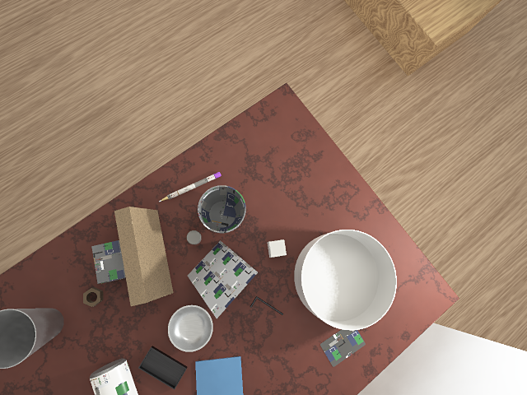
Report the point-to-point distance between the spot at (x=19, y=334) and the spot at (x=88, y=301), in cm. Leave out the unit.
12.4

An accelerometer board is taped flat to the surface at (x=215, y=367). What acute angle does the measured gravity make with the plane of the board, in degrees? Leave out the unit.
90

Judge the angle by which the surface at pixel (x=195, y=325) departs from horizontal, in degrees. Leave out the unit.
0

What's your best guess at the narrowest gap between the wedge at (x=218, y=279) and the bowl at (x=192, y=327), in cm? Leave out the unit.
2.1

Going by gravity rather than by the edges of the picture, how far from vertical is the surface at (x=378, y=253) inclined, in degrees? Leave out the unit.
1

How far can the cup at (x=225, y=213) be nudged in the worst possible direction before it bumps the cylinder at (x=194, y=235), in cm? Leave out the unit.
2.5

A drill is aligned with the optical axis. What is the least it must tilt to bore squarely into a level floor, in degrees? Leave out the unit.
12

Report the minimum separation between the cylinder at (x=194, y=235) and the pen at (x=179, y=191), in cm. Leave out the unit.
8.4

